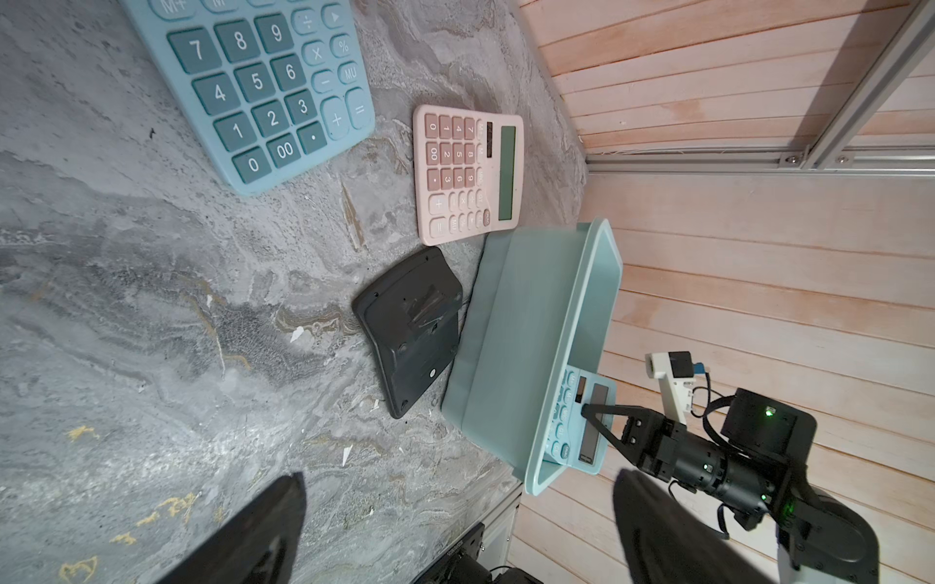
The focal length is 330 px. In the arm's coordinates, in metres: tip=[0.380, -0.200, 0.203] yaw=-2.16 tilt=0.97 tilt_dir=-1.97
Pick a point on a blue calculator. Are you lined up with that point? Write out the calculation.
Blue calculator: pixel (268, 85)
Going straight down, the gripper lands at: (205, 332)
Offset right in the image: about 0.047 m
Offset up in the image: about 0.128 m
Image right, in the arm's axes = (cos(yaw), sin(yaw)) = (cos(-2.16), sin(-2.16)) = (-0.556, -0.831)
Image up, in the arm's axes = (-sin(yaw), cos(yaw)) = (0.831, -0.556)
Move = offset right * image right + offset up * image up = 0.047 * (-0.556, -0.831) + 0.128 * (0.831, -0.556) = (0.080, -0.110) m
Goal = tip + move = (0.380, -0.200) + (0.080, -0.110) = (0.460, -0.310) m
Distance to move = sqrt(0.080^2 + (-0.110)^2) = 0.136 m
Lined up (within 0.02 m)? 0.136 >= 0.02, so no
